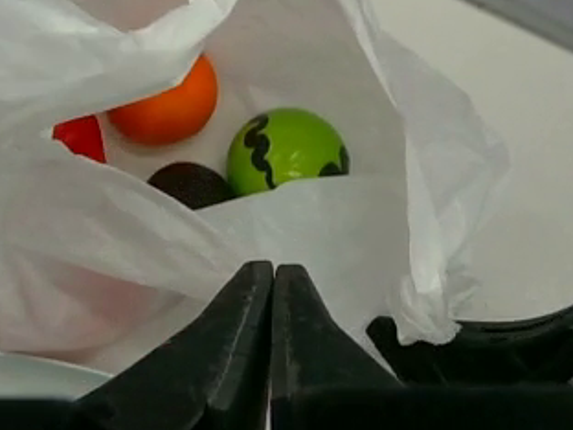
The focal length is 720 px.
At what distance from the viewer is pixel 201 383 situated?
84 mm

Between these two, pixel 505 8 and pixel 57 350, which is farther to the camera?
pixel 505 8

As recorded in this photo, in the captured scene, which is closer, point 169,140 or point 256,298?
point 256,298

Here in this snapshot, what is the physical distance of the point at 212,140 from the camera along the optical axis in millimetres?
523

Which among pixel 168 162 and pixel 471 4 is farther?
pixel 471 4

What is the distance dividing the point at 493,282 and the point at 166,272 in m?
0.341

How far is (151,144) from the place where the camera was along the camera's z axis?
495 mm

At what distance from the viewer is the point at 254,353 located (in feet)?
0.317

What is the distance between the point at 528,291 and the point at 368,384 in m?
0.532

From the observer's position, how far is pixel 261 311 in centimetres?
11.3

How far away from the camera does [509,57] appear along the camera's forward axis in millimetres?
656

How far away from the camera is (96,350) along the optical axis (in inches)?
17.32

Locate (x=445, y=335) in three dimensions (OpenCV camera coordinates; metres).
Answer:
(0.077, 0.058, 0.346)

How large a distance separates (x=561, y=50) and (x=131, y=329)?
488mm

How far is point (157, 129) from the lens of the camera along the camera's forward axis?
482mm

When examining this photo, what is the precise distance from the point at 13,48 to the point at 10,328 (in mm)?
228

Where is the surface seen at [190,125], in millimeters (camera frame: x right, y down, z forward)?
(-66, -61, 491)

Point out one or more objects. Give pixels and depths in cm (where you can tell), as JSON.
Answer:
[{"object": "red apple", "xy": [81, 136]}, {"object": "bright green ball", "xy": [285, 149], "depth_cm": 46.5}, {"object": "dark purple-black ball", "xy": [191, 184], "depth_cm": 45.8}]
